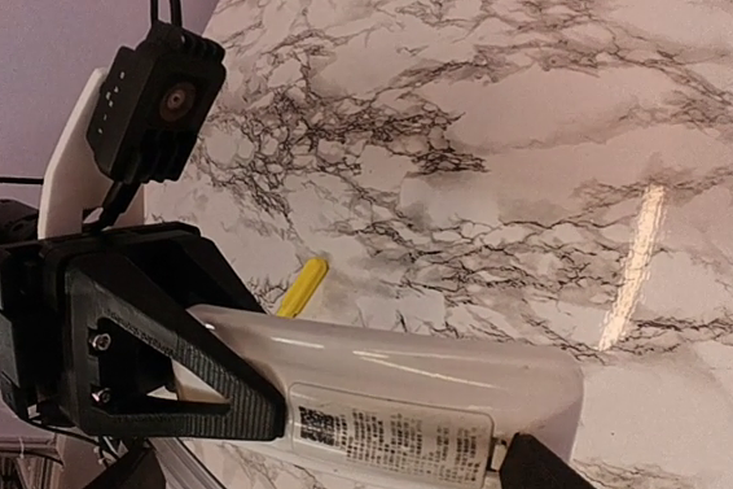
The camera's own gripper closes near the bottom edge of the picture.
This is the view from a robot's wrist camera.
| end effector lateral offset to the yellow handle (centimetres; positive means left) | 1 |
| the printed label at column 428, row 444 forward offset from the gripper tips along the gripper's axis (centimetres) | 1 |
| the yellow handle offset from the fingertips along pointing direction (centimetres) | 29 |
